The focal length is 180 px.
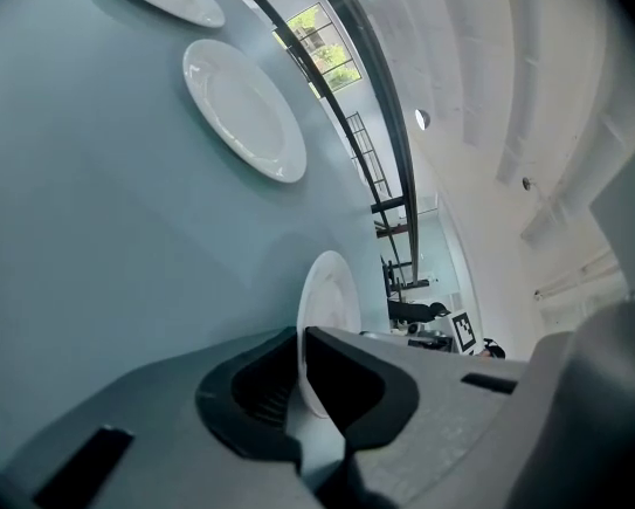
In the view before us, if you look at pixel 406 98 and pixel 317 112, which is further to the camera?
pixel 406 98

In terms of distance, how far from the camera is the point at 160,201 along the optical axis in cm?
5.9

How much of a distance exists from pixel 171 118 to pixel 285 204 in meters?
0.11

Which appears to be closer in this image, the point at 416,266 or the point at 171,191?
the point at 171,191

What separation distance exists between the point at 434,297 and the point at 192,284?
6.12 meters

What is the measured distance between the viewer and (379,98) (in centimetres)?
52.6

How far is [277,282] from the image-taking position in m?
0.12

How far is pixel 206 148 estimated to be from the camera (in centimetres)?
8.3

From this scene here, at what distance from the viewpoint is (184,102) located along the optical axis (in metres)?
0.07

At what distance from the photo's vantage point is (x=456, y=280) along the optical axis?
15.254ft

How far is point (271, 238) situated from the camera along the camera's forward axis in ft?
0.42

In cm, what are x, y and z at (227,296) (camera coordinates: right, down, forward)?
(-4.7, 2.3, 8.5)

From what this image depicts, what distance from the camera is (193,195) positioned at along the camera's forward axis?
0.242 ft

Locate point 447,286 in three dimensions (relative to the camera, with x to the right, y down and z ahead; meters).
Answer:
(3.886, 0.983, 4.747)

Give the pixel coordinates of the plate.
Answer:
(325, 300)

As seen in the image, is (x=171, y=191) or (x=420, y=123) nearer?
(x=171, y=191)

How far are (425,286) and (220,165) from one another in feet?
13.53

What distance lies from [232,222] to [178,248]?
37 mm
